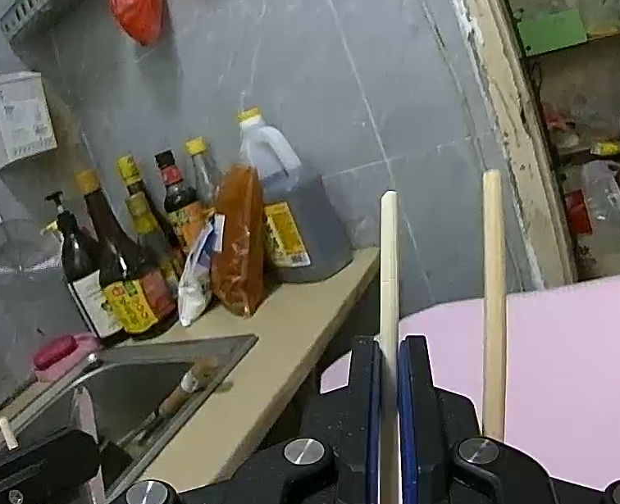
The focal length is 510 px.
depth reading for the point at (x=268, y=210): 68.9 cm
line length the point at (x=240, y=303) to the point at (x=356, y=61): 36.9 cm
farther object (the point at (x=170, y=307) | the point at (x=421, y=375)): The point at (x=170, y=307)
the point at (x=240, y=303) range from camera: 69.3 cm
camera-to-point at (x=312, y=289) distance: 68.6 cm
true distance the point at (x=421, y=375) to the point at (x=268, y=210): 59.6 cm
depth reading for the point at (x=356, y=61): 65.4 cm
